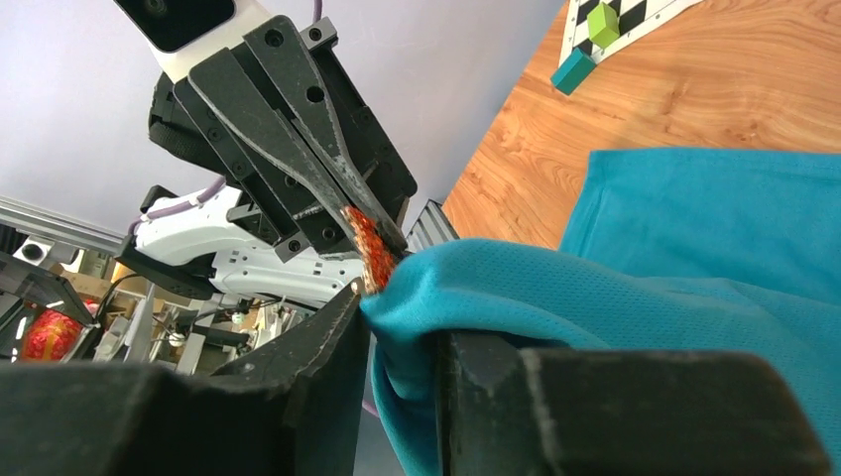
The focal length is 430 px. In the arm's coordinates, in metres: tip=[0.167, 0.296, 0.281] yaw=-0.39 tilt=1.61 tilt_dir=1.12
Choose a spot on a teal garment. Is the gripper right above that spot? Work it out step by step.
Teal garment: pixel (702, 235)
Spot straight below the gripper: (783, 432)
Gap right in the picture ~ 0.021 m, ignoring height (the point only appears left of the landing spot because of the viewpoint)
Gap up in the picture ~ 0.143 m
Picture right, in the arm's axes = (cos(yaw), sin(yaw)) = (cos(-0.39), sin(-0.39)) = (0.925, -0.380)
Picture up, in the arm's axes = (-sin(yaw), cos(yaw)) = (0.380, 0.925)
Move = gap right * picture right + gap up * picture up = 0.021 * (0.925, -0.380) + 0.143 * (0.380, 0.925) = (0.074, 0.124) m
Goal = tip + move = (0.167, 0.296) + (0.074, 0.124) = (0.241, 0.420) m
Length of the move = sqrt(0.074**2 + 0.124**2) = 0.144 m
Lined up (within 0.02 m)? 0.144 >= 0.02, so no
